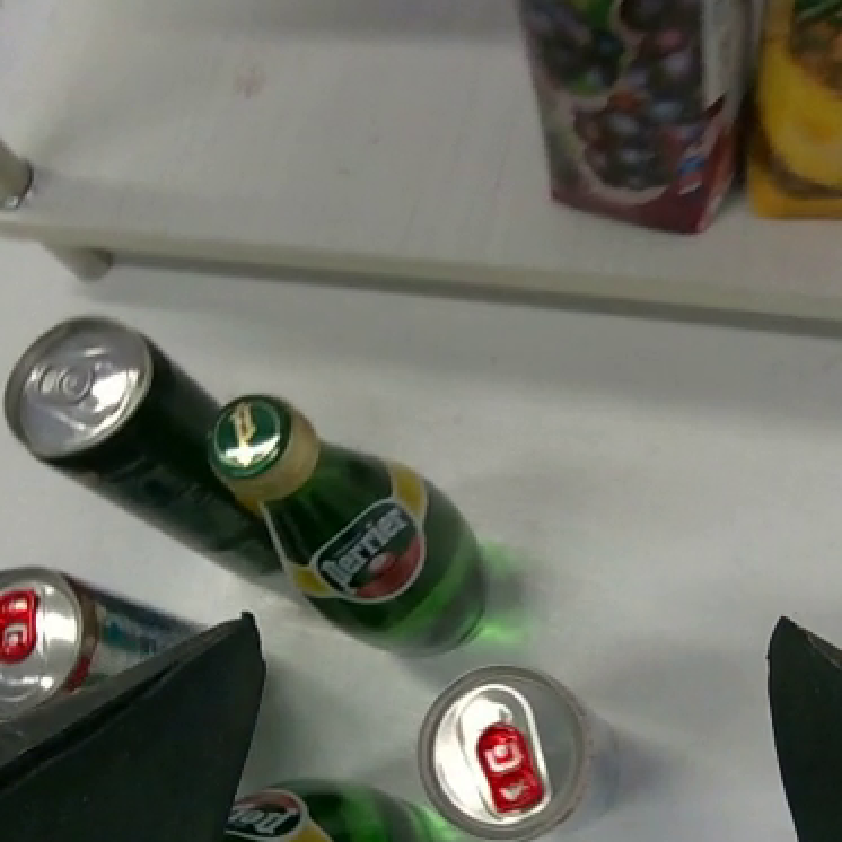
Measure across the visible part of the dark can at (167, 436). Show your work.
Physical size ≈ 5.3 cm
Edge pixels: (127, 507), (198, 384)
Size in the image = √((198 - 127)² + (507 - 384)²) = 142 px
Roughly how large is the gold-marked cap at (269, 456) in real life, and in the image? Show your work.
Physical size ≈ 3.0 cm
Edge pixels: (222, 409), (301, 487)
Size in the image = √((301 - 222)² + (487 - 409)²) = 111 px
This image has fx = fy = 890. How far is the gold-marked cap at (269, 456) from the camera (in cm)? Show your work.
Depth = focal length × physical size / size in the image = 890 × 3.0 / 111 = 24.1 cm
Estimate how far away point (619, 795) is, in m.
0.38
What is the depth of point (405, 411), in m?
0.44
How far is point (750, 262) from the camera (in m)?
0.37
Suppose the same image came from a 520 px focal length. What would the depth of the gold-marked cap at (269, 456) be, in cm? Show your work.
Depth = focal length × physical size / size in the image = 520 × 3.0 / 111 = 14.1 cm
